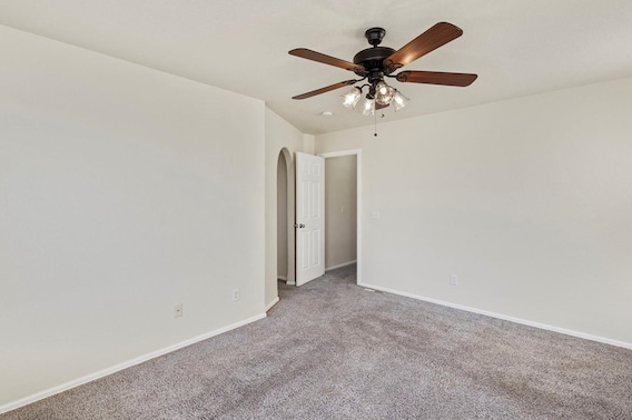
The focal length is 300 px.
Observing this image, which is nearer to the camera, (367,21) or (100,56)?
(367,21)

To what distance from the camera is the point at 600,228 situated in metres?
2.79

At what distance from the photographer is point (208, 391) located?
2034 millimetres

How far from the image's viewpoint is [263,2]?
1626mm

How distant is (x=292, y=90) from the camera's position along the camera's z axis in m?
2.93

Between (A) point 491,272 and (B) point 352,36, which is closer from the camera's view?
(B) point 352,36

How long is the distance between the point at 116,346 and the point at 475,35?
11.1 ft

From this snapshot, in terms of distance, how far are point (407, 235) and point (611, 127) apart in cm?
221

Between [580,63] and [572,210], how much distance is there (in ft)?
4.37

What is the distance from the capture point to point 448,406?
190 cm

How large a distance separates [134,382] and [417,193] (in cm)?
351

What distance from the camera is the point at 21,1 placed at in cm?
162

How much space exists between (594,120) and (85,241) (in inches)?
174

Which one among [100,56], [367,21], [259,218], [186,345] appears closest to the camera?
[367,21]

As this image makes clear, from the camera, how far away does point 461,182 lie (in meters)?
3.57

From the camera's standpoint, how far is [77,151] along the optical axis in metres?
2.10

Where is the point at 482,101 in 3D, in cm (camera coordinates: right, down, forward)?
(181, -117, 330)

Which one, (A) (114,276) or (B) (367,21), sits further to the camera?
(A) (114,276)

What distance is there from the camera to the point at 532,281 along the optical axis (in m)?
3.12

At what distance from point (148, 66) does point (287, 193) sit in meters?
2.43

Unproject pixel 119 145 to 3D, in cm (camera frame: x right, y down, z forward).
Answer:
(-150, -49, 229)

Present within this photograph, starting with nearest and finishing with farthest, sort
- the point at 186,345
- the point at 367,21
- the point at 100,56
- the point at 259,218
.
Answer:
the point at 367,21 < the point at 100,56 < the point at 186,345 < the point at 259,218

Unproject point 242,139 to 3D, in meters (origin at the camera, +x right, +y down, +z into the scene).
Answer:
(-0.77, -0.73, 3.12)
